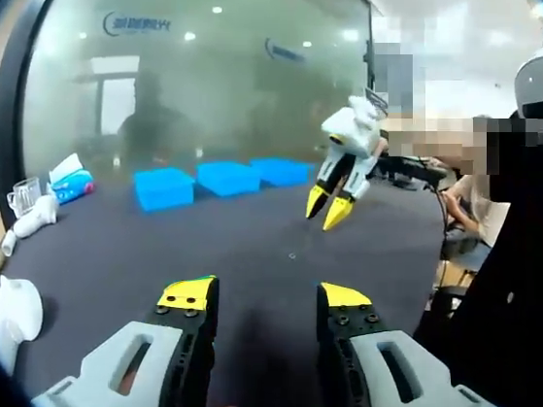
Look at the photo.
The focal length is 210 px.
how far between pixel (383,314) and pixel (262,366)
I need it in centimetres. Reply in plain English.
They're about 12.4 centimeters apart.
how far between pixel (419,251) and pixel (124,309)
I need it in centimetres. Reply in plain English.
They're about 39.8 centimeters apart.
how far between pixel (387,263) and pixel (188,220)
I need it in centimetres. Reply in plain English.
They're about 31.8 centimeters apart.
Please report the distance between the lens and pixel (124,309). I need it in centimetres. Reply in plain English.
Roughly 14.1 centimeters.
